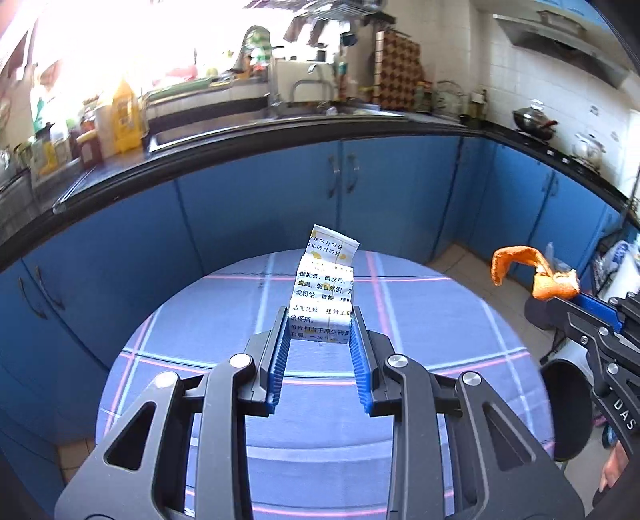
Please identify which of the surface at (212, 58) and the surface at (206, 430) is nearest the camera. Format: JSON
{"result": "surface at (206, 430)"}

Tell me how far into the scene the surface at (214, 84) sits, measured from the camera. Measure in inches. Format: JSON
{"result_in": 23}

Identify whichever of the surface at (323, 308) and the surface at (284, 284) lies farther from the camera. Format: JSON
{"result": "surface at (284, 284)"}

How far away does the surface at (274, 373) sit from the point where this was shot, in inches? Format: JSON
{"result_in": 3}

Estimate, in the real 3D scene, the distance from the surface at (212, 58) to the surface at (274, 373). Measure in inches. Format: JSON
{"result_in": 41}

